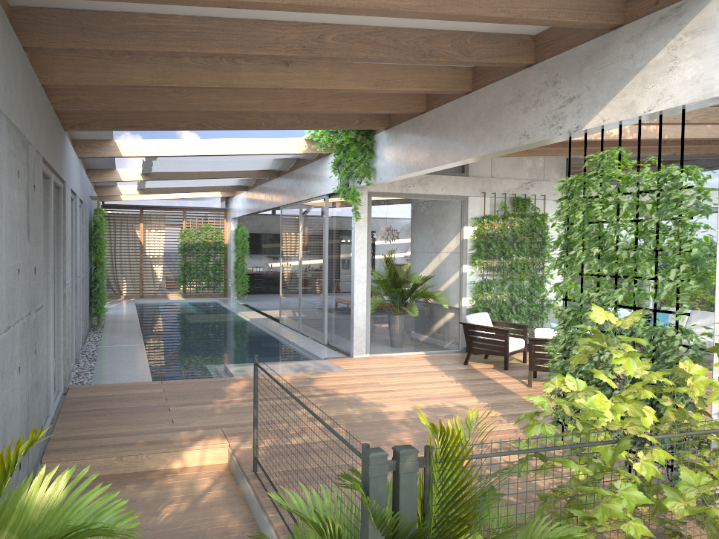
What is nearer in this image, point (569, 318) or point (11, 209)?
point (11, 209)

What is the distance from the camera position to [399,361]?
10.2 m

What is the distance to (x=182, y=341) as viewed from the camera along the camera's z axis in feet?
41.4

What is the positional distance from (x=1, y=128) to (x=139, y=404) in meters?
4.27

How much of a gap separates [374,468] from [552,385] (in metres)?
0.91

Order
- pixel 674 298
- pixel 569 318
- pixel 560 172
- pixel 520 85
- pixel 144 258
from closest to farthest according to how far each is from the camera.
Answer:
pixel 674 298, pixel 569 318, pixel 520 85, pixel 560 172, pixel 144 258

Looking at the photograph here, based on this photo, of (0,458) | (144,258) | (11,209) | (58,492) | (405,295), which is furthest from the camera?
(144,258)

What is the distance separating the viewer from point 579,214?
5.27 m

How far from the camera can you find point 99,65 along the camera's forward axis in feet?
18.8

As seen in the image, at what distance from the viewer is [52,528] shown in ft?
7.40

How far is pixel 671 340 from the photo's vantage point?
4493 mm

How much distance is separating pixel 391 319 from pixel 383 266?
89 centimetres

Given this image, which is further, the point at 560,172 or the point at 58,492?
the point at 560,172

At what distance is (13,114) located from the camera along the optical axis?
159 inches

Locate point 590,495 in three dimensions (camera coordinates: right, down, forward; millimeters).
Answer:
(1104, 1079, 3132)

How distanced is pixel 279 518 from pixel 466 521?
189 cm

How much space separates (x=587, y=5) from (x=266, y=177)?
37.6ft

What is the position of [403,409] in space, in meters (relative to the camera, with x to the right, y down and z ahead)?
(0.48, 1.52, 7.13)

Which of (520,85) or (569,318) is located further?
(520,85)

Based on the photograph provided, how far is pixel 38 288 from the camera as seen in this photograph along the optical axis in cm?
519

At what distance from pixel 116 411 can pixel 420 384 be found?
12.1ft

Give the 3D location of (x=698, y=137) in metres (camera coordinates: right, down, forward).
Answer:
(5.08, -1.98, 9.87)

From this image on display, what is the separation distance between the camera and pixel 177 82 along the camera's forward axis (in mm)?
5964
